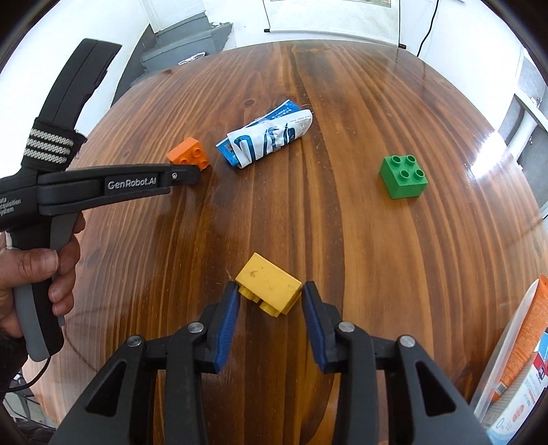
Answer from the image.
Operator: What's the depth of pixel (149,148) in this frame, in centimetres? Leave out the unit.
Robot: 24.0
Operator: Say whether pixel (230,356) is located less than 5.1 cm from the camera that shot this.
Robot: no
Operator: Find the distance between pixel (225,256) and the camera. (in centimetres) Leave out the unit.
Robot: 15.1
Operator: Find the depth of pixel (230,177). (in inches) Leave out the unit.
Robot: 7.2
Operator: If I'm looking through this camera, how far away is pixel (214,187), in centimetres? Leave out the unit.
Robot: 18.2
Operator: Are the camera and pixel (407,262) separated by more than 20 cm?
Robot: no
